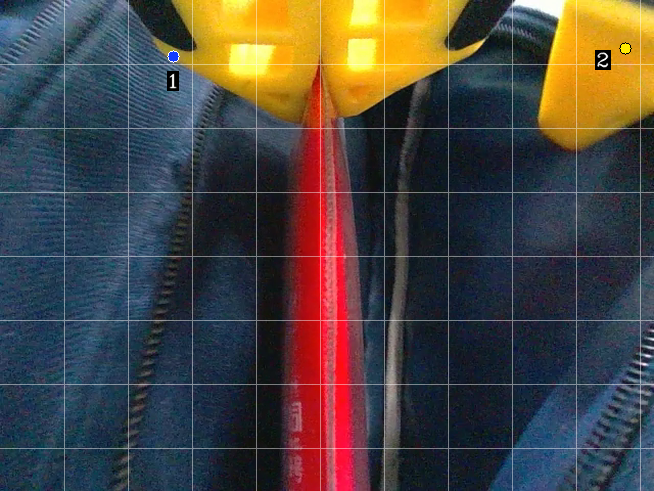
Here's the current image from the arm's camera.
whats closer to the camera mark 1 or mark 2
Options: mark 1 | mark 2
mark 1
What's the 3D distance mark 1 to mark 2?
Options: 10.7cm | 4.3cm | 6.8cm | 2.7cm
10.7cm
